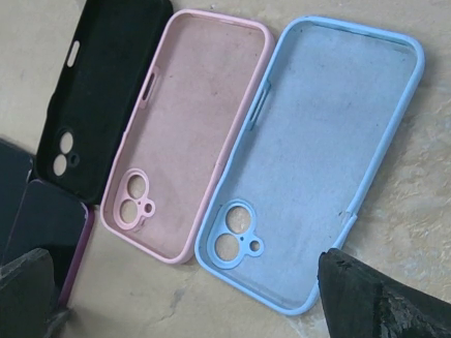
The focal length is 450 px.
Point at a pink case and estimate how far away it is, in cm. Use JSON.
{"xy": [216, 47], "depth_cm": 27.6}
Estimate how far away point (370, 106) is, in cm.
22.6
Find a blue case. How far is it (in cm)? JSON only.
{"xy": [344, 69], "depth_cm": 23.4}
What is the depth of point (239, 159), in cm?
26.1
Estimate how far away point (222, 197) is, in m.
0.264
